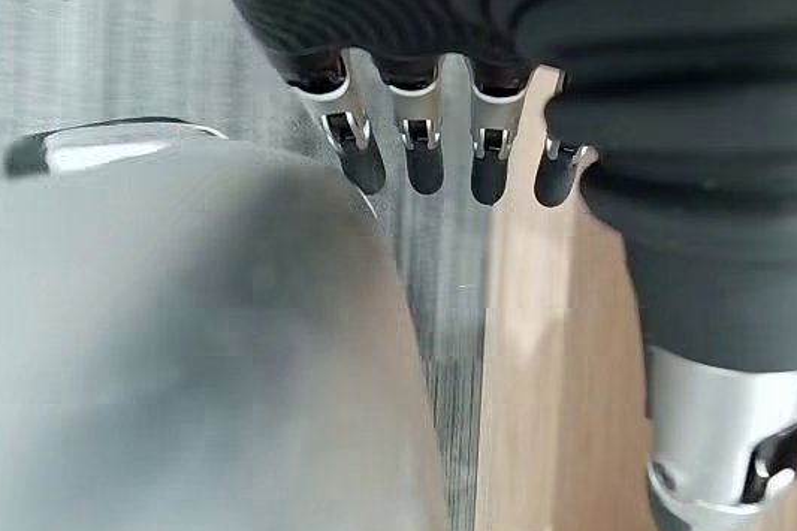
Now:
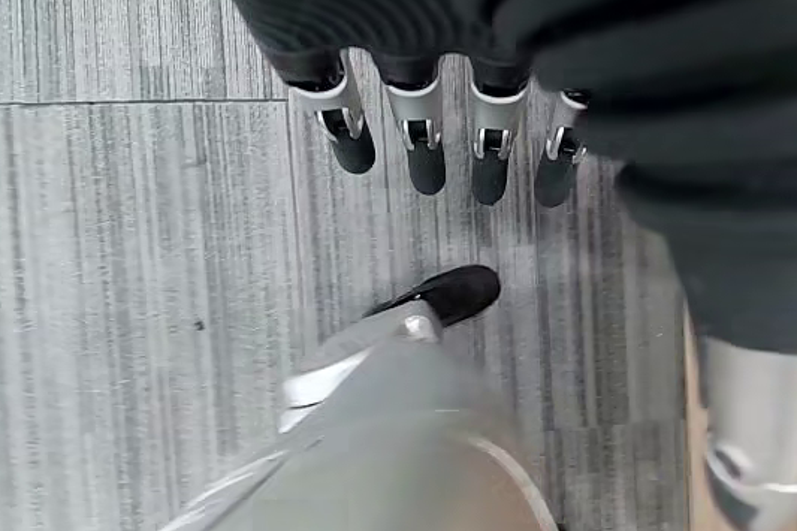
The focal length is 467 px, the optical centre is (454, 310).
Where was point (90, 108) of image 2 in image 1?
out of view
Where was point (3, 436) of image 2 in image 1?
out of view
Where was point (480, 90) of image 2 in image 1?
on the gripper
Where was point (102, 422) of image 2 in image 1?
out of view
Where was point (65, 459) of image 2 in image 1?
out of view
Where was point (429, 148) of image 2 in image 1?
on the gripper
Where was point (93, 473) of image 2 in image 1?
out of view
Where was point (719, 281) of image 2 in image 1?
on the gripper
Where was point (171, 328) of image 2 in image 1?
out of view
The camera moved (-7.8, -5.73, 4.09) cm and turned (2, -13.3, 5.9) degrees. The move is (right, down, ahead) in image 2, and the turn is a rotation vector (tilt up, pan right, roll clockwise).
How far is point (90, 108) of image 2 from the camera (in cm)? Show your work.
Match in image 1: out of view, so can't triangulate
Estimated depth: about 57.0 cm
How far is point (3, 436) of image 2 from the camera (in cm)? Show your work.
Match in image 1: out of view, so can't triangulate
Estimated depth: about 55.2 cm
